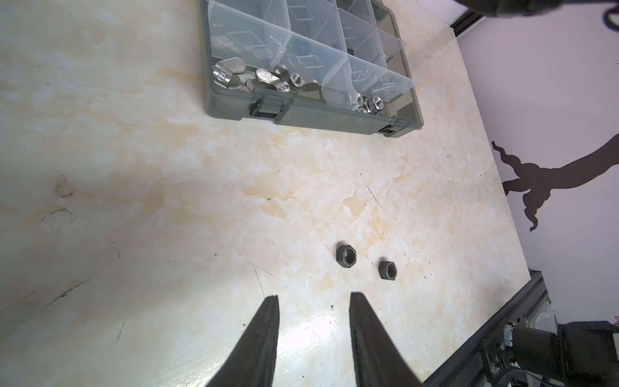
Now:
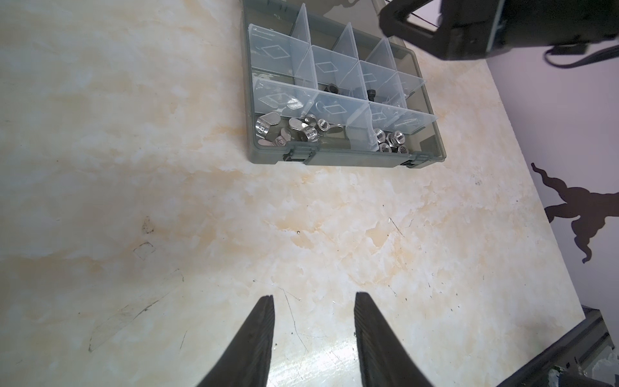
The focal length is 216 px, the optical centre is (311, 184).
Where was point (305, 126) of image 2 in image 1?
[275, 79]
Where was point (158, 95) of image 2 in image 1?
[74, 17]
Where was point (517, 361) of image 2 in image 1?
[478, 320]
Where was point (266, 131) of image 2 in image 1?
[228, 78]
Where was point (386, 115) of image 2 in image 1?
[365, 76]
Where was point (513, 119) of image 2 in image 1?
[478, 99]
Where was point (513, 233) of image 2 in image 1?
[477, 204]
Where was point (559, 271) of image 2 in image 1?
[512, 239]
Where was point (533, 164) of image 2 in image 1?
[493, 143]
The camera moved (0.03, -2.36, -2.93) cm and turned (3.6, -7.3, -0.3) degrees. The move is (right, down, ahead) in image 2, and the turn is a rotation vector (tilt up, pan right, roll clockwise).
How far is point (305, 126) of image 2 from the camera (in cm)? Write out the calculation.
Match in image 1: (275, 79)
Lens distortion: small, but non-square pixels can throw off triangulation
Depth ≈ 27.7 cm
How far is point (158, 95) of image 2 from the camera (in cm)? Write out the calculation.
Match in image 1: (74, 17)
Lens distortion: small, but non-square pixels can throw off triangulation
Depth ≈ 22.5 cm
